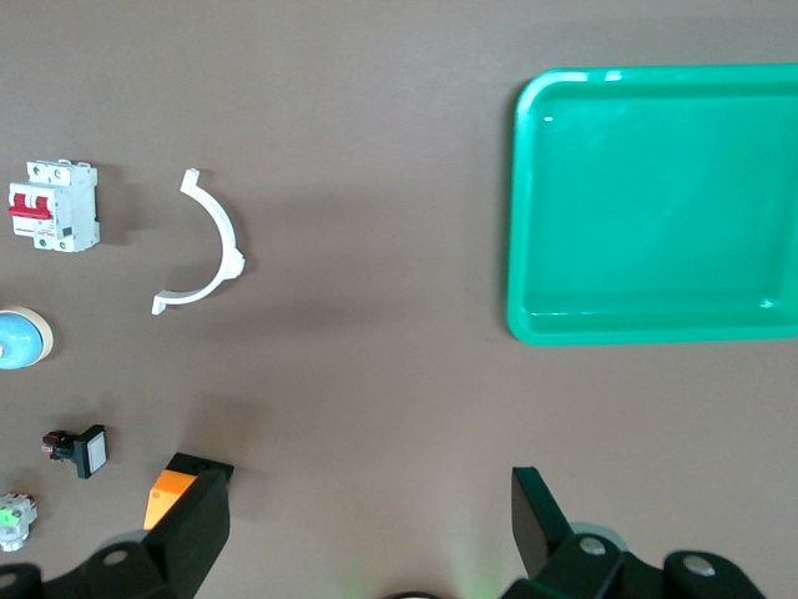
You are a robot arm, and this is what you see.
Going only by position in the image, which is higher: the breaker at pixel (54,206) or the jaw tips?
In the image, the breaker at pixel (54,206) appears higher than the jaw tips.
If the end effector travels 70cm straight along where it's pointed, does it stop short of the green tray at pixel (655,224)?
no
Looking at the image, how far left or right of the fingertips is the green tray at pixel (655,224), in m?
Approximately 0.274m to the right.
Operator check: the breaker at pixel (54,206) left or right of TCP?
Left, no doubt.
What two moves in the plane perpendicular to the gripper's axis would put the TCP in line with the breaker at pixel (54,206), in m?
Shift 0.285m to the left and 0.112m up.
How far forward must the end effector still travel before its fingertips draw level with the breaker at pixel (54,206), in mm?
Approximately 264mm.
